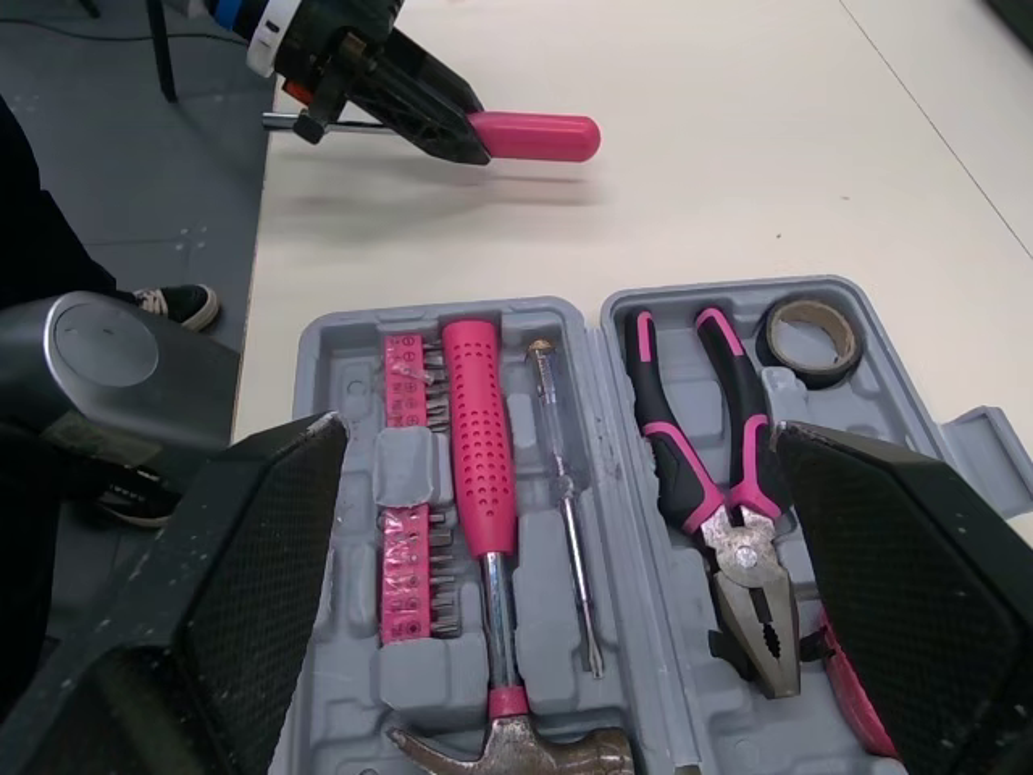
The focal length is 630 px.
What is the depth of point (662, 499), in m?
0.232
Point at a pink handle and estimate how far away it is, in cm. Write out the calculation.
Pixel: (481, 459)
Edges: (453, 441), (507, 435)
Size in pixels = sqrt((507 - 453)**2 + (441 - 435)**2) = 54 px
True size ~ 2.1 cm
Depth = focal length * true size / size in pixels = 630 * 2.1 / 54 = 24.5 cm
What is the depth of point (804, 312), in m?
0.278
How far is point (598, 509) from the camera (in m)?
0.226
